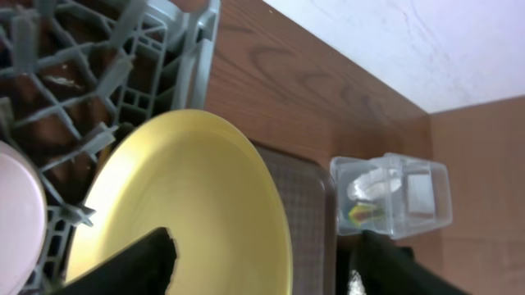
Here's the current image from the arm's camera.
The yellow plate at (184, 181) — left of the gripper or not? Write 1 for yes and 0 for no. 1
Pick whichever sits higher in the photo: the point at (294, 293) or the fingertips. the fingertips
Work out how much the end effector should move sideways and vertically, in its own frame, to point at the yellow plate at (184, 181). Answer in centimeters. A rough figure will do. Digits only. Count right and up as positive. (-6, -3)
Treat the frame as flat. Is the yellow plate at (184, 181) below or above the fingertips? above
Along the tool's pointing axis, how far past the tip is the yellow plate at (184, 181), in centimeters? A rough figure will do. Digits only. 9
